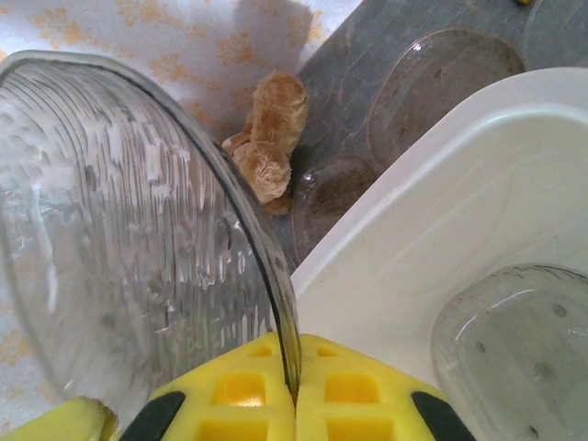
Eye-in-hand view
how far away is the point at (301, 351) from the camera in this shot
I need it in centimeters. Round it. 8
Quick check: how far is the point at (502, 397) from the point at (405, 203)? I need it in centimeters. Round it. 20
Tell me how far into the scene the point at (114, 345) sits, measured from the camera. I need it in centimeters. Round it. 15
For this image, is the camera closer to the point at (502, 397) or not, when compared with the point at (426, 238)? No.
